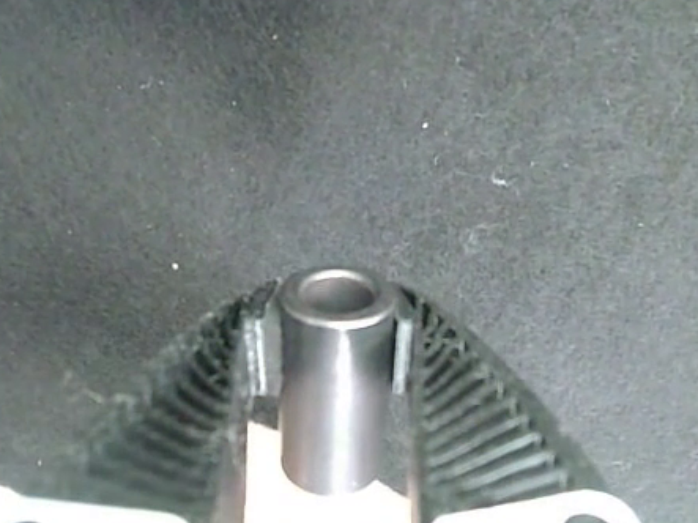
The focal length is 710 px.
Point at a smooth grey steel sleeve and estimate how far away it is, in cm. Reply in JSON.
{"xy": [356, 336], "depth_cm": 11.7}
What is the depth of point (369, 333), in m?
0.118
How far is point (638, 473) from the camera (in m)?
0.208
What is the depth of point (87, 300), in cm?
18.5
